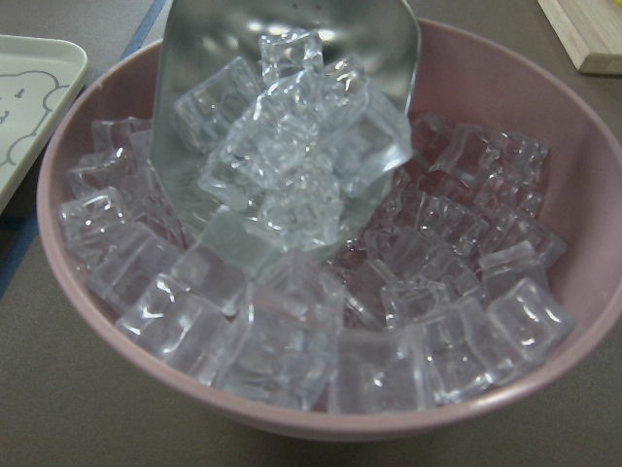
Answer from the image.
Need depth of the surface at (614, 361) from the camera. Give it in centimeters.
roughly 22.0 cm
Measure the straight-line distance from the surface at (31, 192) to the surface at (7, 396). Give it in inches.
roughly 4.7 in
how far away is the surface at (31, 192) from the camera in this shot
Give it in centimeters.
roughly 26.1 cm
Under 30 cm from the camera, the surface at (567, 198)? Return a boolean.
true
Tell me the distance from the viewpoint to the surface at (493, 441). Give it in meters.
roughly 0.195 m
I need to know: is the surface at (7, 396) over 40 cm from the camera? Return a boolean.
false
